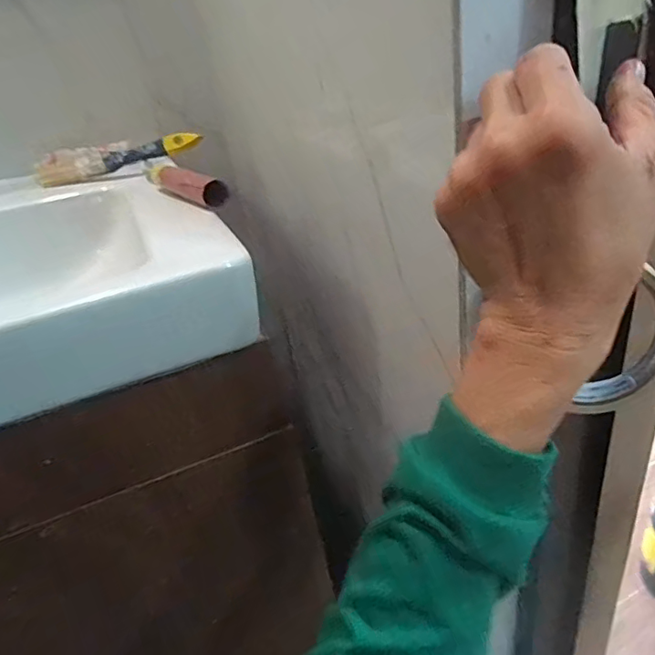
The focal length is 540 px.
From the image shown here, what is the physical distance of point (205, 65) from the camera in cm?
70.6

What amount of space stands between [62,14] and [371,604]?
71.2 cm

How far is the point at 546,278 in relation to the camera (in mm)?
207

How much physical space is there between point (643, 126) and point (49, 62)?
2.258 feet

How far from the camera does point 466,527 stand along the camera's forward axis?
8.56 inches

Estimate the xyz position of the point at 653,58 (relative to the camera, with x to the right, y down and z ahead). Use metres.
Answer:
(0.162, -0.133, 0.251)

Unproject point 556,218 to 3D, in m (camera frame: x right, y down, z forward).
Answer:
(0.087, -0.041, 0.194)

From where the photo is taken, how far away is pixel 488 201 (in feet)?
0.69

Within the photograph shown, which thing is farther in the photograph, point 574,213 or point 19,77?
point 19,77

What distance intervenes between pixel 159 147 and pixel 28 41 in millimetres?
199

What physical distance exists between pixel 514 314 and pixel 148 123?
2.097 ft

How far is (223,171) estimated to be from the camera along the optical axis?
75.8cm

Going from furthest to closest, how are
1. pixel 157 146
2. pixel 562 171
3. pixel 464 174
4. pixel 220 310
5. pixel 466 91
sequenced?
pixel 157 146, pixel 220 310, pixel 466 91, pixel 464 174, pixel 562 171

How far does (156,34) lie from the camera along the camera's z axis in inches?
26.95

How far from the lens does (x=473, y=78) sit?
0.24 meters

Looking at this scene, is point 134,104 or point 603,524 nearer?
point 603,524

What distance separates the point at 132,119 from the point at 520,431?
670 millimetres

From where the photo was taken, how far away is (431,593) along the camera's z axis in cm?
22.7

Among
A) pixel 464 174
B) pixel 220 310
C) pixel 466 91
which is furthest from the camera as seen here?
pixel 220 310

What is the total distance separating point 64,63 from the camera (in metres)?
0.68

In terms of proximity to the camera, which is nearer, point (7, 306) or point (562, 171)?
point (562, 171)

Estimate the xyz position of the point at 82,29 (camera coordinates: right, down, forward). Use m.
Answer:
(-0.278, -0.345, 0.670)

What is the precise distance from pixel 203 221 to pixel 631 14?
32.9 centimetres
